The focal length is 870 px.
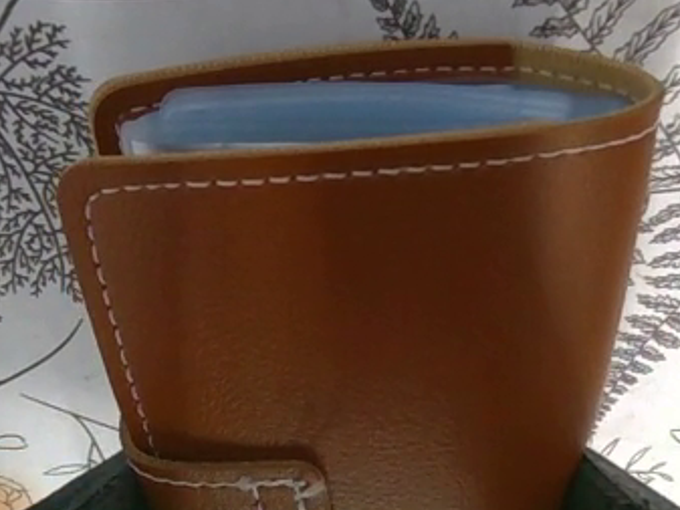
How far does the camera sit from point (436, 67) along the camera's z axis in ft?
0.38

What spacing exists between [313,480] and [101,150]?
5.0cm

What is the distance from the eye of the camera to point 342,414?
111mm

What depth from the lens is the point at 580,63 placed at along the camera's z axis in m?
0.11

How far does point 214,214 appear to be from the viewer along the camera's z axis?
0.10 m

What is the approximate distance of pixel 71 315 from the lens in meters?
0.15

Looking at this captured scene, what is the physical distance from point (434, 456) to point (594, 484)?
1.00 inches

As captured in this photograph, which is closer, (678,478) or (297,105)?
(297,105)

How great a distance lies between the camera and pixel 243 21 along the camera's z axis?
12.4cm

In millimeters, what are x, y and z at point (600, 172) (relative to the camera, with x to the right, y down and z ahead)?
(30, -9, 101)

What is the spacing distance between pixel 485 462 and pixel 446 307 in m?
0.03

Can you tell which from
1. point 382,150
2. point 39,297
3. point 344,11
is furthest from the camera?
point 39,297

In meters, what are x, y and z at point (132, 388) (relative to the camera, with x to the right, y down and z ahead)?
(-0.027, 0.018, 0.115)

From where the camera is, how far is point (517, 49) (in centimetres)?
11.5

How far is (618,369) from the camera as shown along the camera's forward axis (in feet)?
0.51

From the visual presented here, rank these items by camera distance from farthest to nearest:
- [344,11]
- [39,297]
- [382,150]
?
[39,297], [344,11], [382,150]

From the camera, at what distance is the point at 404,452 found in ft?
0.37

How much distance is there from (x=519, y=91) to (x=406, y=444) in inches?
1.86

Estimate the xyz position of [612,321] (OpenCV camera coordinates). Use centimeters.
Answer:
(3.7, 0.9, 11.7)

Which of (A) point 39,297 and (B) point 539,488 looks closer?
(B) point 539,488

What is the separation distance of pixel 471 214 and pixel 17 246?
0.265ft

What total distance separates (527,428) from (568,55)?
4.9 cm

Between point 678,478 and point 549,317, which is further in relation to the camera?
point 678,478
